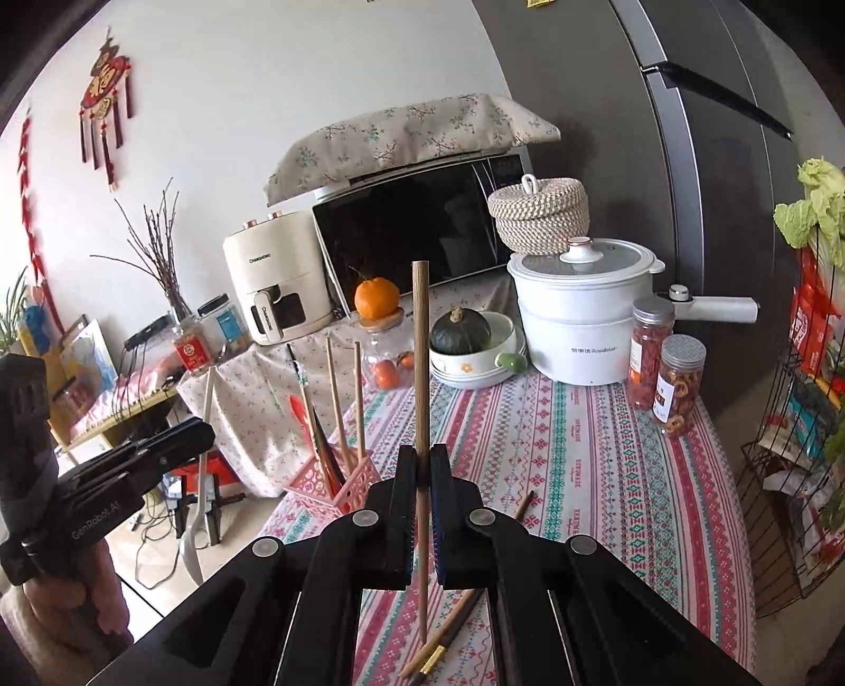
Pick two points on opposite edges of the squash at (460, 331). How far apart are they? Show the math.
Actual span ≈ 7.6 cm
Opposite edges: (460, 306), (460, 354)
Span in pixels = 354 - 306 = 48 px
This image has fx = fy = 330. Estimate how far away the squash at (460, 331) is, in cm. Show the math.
Distance = focal length · actual span / span in pixels = 330 · 7.6 / 48 = 52.2 cm
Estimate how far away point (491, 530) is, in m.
0.075
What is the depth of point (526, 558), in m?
0.064
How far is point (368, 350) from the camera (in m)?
0.582
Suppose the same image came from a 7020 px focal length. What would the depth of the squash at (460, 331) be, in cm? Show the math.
Distance = focal length · actual span / span in pixels = 7020 · 7.6 / 48 = 1111.5 cm
